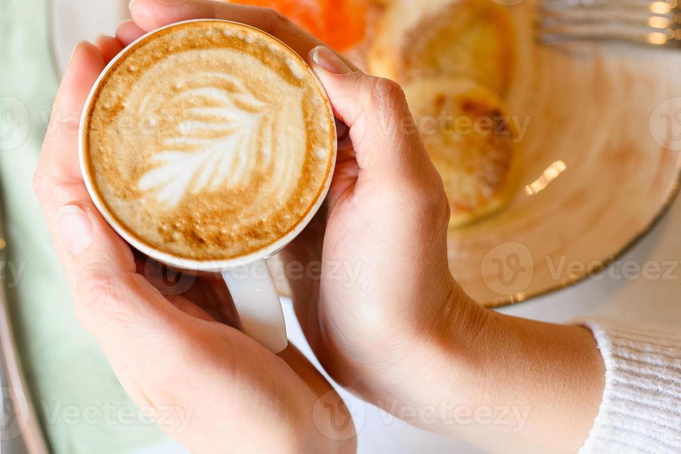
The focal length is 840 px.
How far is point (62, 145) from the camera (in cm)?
28.5
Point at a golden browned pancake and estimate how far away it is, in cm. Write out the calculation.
Pixel: (467, 144)
Endpoints: (441, 77), (495, 209)
Size in the image = √((495 - 441)² + (209 - 77)²) = 143 px
Real size ≈ 6.2 cm
Depth = focal length × real size / size in the image = 840 × 6.2 / 143 = 36.4 cm
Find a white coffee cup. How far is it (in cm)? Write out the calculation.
Pixel: (233, 271)
Endpoints: (107, 67), (287, 344)
Size in the image = √((287 - 107)² + (344 - 67)²) = 330 px
Real size ≈ 10.4 cm
Depth = focal length × real size / size in the image = 840 × 10.4 / 330 = 26.5 cm
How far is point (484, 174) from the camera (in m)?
0.366
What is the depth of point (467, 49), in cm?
37.9
